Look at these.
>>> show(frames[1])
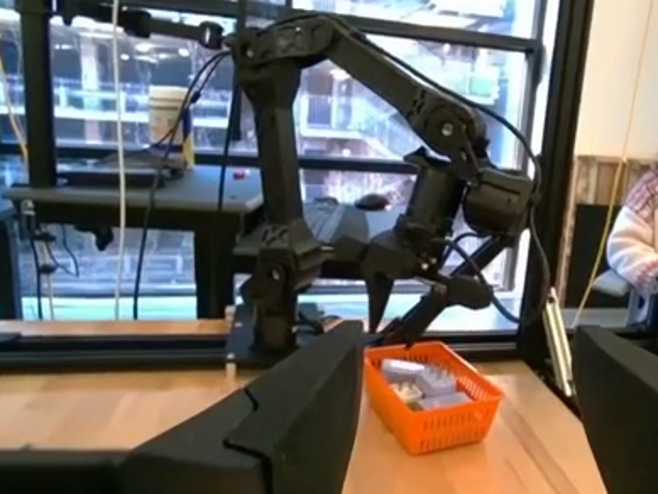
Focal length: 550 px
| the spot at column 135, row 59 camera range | 303 cm |
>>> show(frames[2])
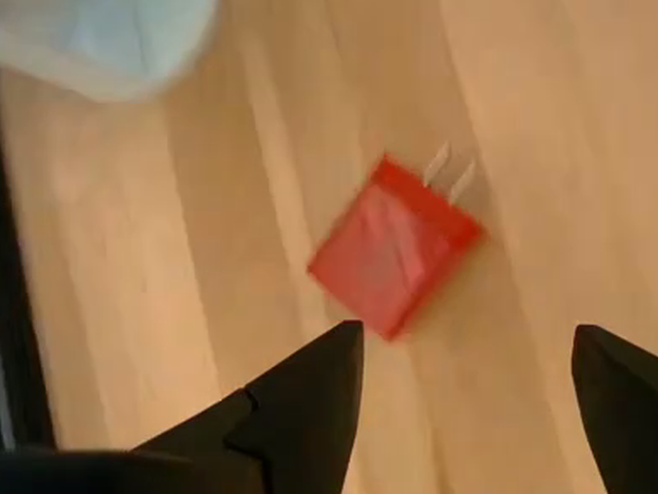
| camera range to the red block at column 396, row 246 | 20 cm |
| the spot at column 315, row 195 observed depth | 25 cm |
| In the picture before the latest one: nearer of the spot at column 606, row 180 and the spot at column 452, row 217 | The spot at column 452, row 217 |
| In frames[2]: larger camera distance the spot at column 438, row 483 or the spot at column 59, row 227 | The spot at column 59, row 227 |
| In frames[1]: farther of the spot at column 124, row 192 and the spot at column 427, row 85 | The spot at column 124, row 192 |
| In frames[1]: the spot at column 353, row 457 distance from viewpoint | 54 cm |
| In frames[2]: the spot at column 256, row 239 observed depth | 26 cm |
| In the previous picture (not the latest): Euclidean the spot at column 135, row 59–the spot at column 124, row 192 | 220 cm |
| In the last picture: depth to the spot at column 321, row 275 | 21 cm |
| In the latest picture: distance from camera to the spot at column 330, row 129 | 24 cm |
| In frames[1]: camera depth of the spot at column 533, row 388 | 69 cm |
